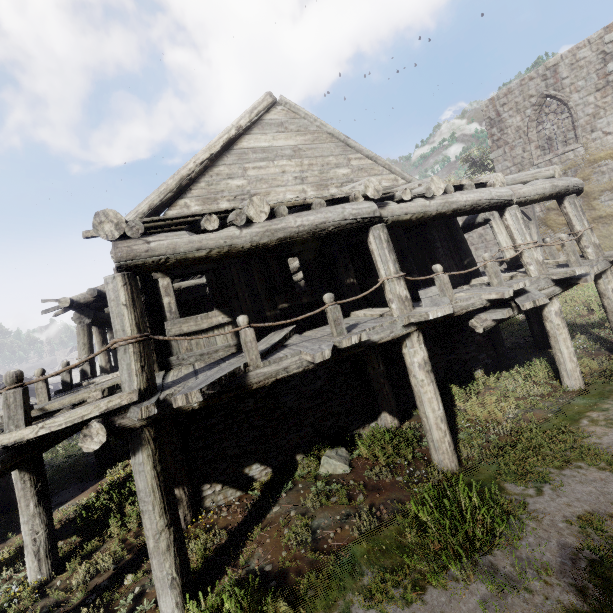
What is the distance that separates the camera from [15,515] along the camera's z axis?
7777 mm

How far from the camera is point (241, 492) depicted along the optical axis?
6.66 m

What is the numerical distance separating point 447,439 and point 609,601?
2.77m

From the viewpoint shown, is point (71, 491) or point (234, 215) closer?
point (234, 215)

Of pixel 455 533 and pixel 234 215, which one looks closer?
pixel 455 533

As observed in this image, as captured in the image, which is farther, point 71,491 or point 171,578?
point 71,491

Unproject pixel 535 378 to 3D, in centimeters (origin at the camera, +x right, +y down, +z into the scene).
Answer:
(603, 188, 845)

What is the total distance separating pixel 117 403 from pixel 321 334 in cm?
351

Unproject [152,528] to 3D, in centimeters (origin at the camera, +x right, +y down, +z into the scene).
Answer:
(-196, 282, 411)

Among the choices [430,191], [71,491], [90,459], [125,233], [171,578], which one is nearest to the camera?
[171,578]

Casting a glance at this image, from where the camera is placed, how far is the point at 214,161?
7.69m

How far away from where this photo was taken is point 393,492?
18.5ft

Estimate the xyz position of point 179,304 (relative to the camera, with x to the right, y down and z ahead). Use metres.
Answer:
(-7.01, -0.14, 17.67)

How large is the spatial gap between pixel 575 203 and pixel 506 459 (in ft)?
24.0

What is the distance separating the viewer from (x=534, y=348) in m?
11.0

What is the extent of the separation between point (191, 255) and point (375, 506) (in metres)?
5.08

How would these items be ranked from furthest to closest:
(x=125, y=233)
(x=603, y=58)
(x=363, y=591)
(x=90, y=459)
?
(x=603, y=58)
(x=90, y=459)
(x=125, y=233)
(x=363, y=591)

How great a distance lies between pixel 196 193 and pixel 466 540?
793cm

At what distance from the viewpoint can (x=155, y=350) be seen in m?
6.25

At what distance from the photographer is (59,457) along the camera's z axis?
19.2m

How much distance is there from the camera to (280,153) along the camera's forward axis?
828 cm

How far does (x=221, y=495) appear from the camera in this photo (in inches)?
257

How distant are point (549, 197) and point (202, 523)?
36.2 feet
